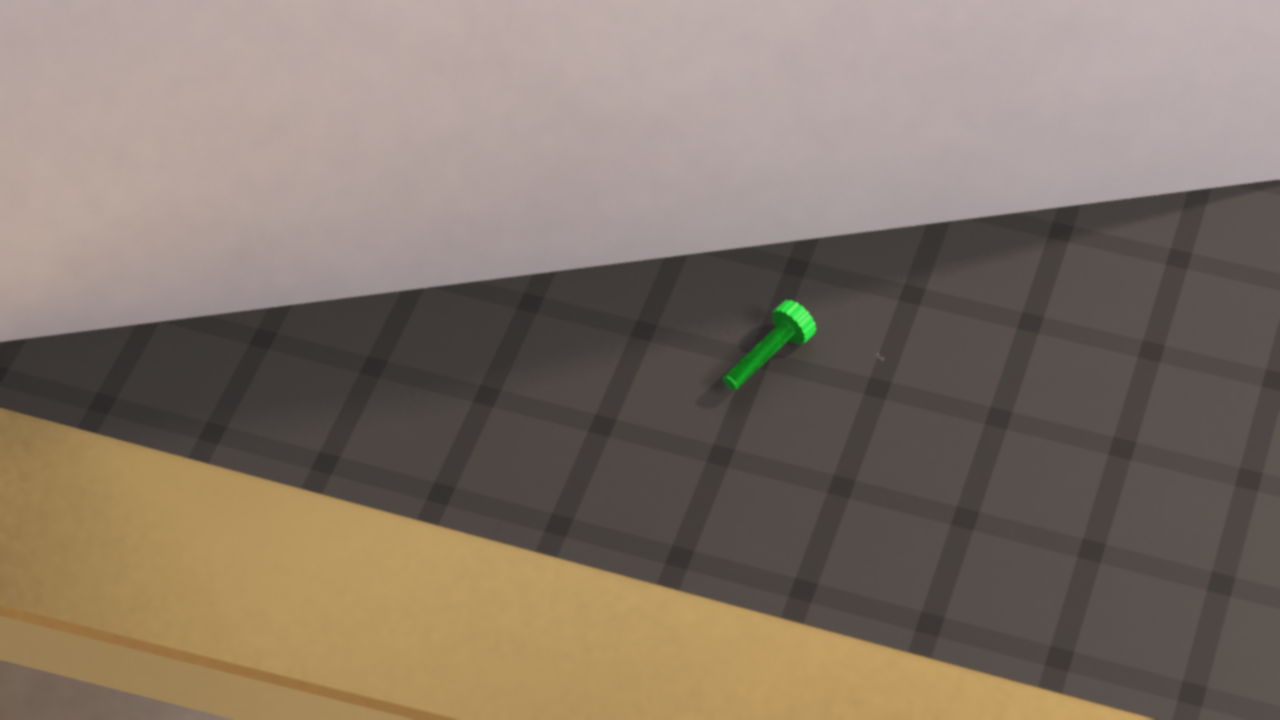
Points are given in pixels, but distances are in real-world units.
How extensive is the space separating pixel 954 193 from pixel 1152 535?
116 mm

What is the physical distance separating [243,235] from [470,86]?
0.268 feet

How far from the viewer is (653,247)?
2.482 ft

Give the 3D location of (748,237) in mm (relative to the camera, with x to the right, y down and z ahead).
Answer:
(30, -34, 758)

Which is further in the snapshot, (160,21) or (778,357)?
(778,357)

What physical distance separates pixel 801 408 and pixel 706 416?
0.084ft

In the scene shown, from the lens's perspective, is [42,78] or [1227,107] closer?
[42,78]

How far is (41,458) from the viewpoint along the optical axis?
73.2 cm

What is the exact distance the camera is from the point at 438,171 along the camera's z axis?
0.721 m

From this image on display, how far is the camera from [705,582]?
69.6 cm

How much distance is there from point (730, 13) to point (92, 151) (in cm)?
16.8

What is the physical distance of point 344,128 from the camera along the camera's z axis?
703mm

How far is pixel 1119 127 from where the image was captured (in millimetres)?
739

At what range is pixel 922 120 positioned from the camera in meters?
0.727

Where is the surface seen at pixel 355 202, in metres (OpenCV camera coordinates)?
(-0.076, -0.042, 0.727)

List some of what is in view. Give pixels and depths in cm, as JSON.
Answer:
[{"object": "bolt", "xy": [785, 330], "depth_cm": 73.3}]

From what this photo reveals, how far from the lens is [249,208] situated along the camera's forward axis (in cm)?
72.4

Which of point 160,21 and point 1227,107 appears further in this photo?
point 1227,107
